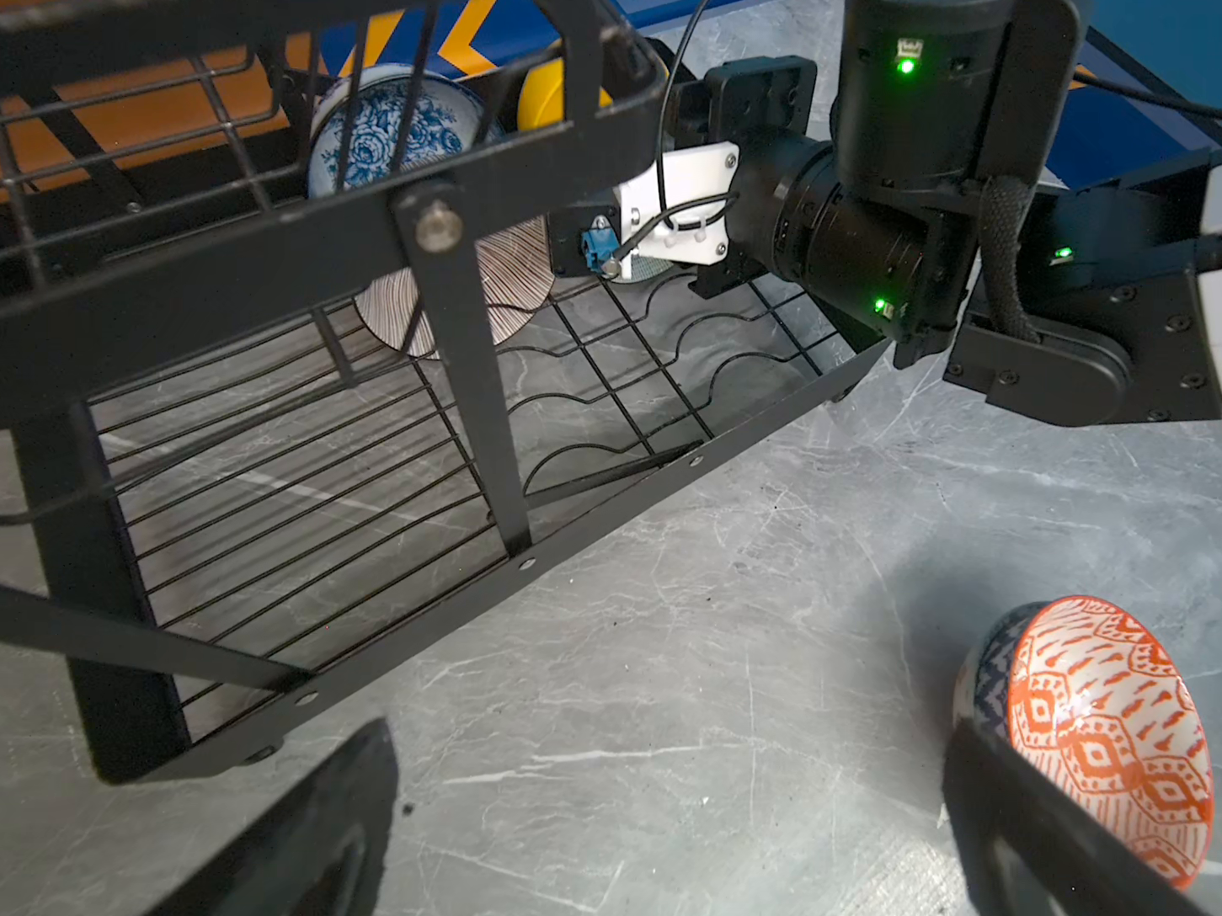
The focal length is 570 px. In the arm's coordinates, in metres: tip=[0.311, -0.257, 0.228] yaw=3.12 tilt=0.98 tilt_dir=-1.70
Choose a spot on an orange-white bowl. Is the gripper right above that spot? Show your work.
Orange-white bowl: at (1111, 723)
Spot straight below the gripper: (600, 760)
Offset right in the image: about 0.264 m
Offset up in the image: about 0.013 m
Image right, in the arm's axes = (cos(yaw), sin(yaw)) = (cos(3.12), sin(3.12)) = (-1.000, 0.022)
Image up, in the arm's axes = (-sin(yaw), cos(yaw)) = (-0.022, -1.000)
Move = offset right * image right + offset up * image up = 0.264 * (-1.000, 0.022) + 0.013 * (-0.022, -1.000) = (-0.264, -0.007) m
Goal = tip + move = (0.311, -0.257) + (-0.264, -0.007) = (0.047, -0.264) m
Distance to move = sqrt((-0.264)^2 + (-0.007)^2) = 0.264 m
Lined up (within 0.02 m)? 0.264 >= 0.02, so no
